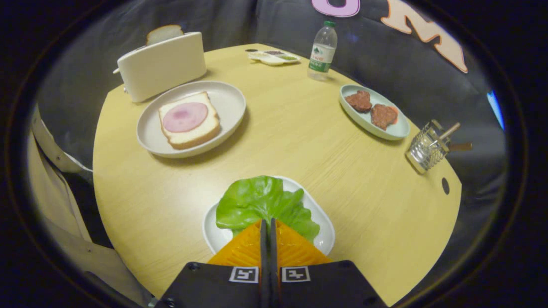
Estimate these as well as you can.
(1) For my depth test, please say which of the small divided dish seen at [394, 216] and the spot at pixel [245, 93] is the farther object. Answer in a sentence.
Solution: I can't see the small divided dish here.
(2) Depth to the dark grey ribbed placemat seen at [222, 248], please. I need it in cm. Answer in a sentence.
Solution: This photo doesn't show any dark grey ribbed placemat.
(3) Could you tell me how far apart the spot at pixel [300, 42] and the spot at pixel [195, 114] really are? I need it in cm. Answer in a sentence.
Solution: Going straight from the spot at pixel [300, 42] to the spot at pixel [195, 114] covers 71.0 cm.
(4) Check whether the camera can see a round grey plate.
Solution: yes
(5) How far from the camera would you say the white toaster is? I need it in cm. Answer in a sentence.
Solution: The white toaster lies at roughly 26.3 cm from the camera.
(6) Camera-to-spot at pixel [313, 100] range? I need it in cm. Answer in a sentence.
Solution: The spot at pixel [313, 100] is at a depth of 37.2 cm.
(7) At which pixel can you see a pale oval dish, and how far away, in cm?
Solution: [372, 125], 28.5 cm
